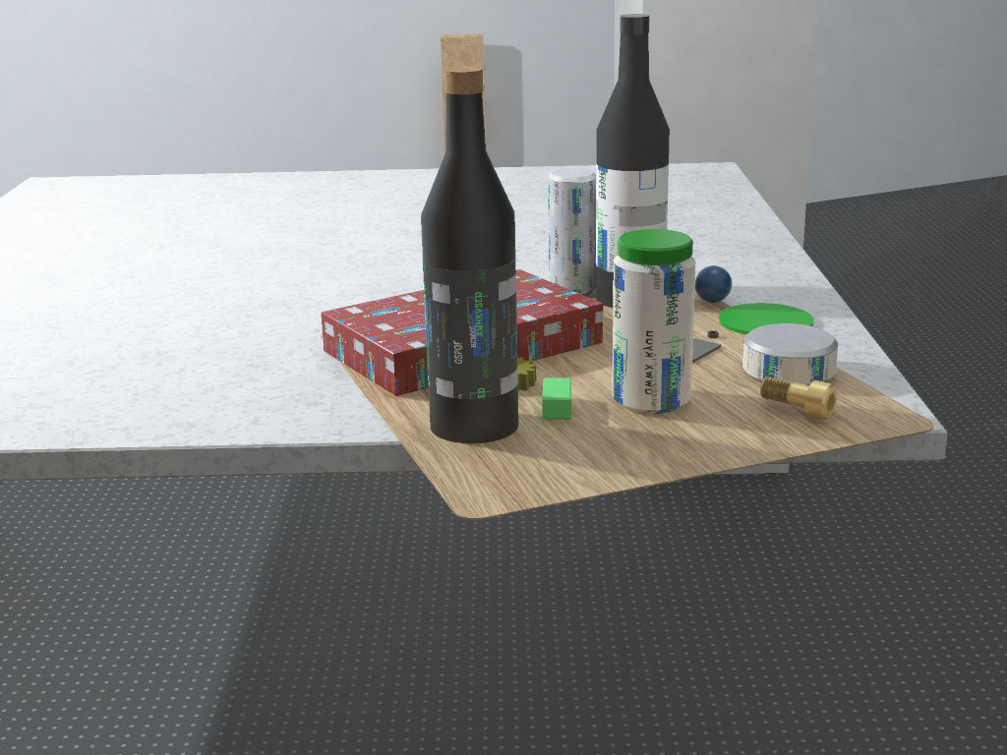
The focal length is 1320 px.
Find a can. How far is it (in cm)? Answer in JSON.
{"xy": [790, 353], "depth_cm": 118.1}
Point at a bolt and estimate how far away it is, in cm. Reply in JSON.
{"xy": [802, 395], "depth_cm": 112.6}
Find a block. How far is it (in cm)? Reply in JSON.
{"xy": [557, 398], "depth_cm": 113.1}
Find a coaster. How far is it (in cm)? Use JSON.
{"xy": [761, 316], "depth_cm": 136.8}
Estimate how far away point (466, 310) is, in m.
1.052
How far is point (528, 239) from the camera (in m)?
1.680
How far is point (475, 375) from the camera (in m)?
1.072
